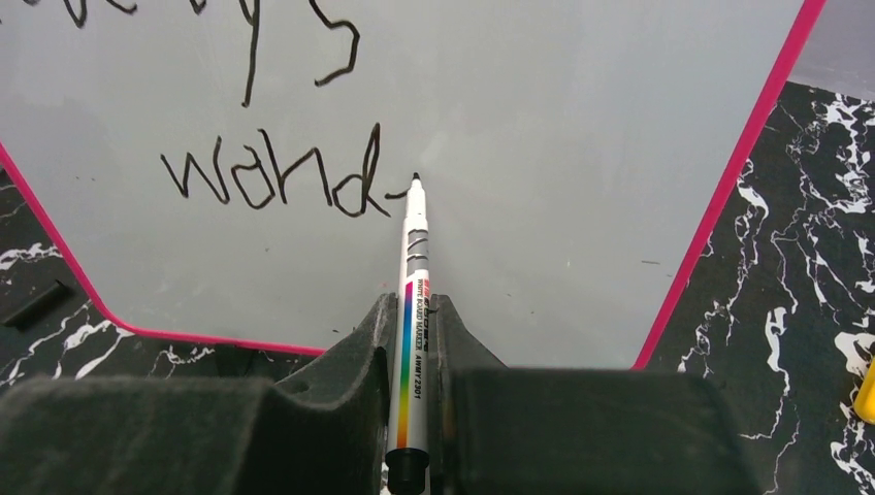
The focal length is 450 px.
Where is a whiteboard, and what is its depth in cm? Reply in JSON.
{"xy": [560, 107], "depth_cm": 17.4}
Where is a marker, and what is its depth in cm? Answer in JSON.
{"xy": [414, 308], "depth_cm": 13.3}
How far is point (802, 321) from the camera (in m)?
0.320
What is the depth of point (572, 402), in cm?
3.3
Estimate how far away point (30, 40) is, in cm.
18.4
